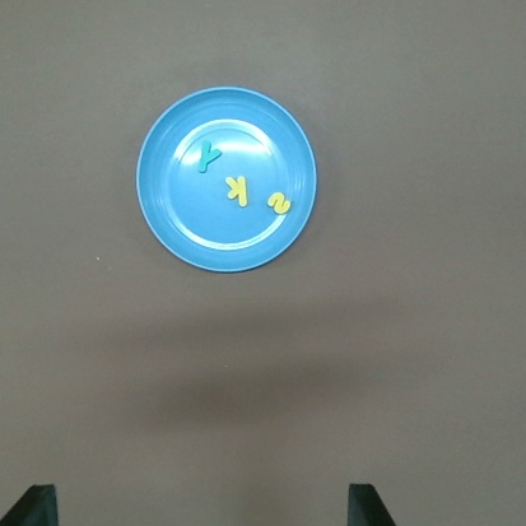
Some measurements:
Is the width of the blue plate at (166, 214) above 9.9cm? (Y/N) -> Y
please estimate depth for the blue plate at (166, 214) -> That's 563mm.
